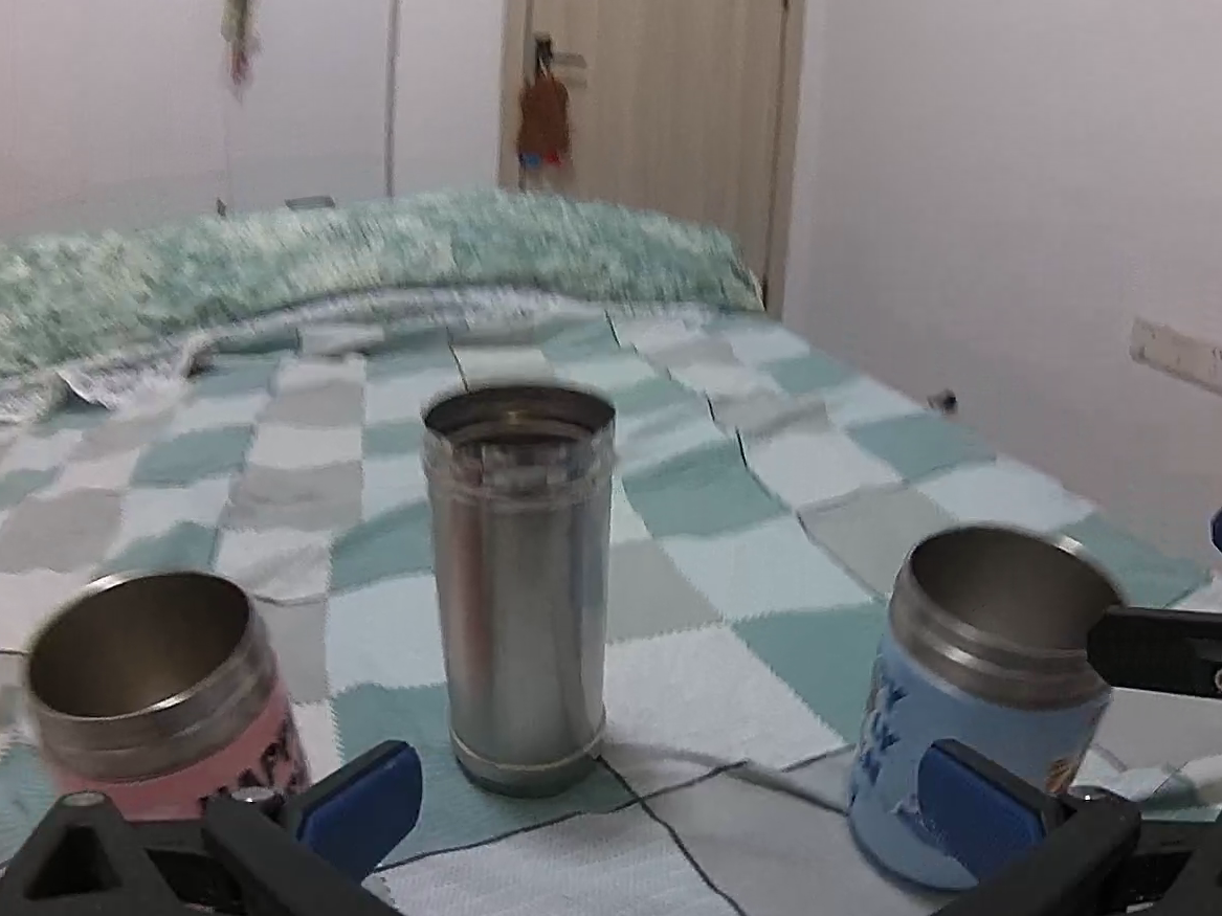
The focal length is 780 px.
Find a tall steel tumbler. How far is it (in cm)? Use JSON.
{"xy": [515, 458], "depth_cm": 22.9}
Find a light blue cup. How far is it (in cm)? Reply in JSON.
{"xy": [980, 666], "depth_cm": 20.9}
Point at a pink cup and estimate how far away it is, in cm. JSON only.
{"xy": [172, 736], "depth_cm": 16.3}
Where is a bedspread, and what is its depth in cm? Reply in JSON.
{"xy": [777, 486], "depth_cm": 56.1}
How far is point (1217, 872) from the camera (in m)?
0.067
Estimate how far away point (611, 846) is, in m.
0.272
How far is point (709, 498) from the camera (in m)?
0.545
